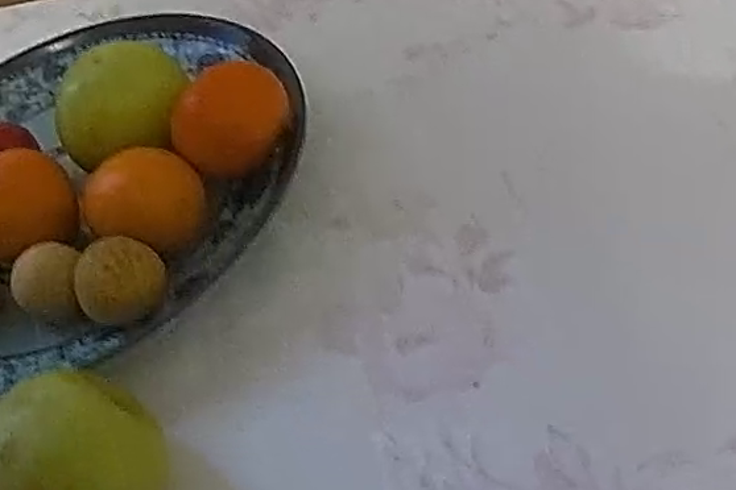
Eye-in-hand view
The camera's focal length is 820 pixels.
Operator: If the robot collected items in top-down order as shown in the photo, which of the small brown fruit seen at (119, 281) or the orange seen at (148, 198) would be collected later?
Robot: The small brown fruit
Operator: Suppose the orange seen at (148, 198) gets bumped leftward in the photo. Does that move it toward the centre?
Robot: No
Operator: Is the horizontal gap from the green apple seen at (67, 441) to the left edge bigger than half the image width?
Robot: No
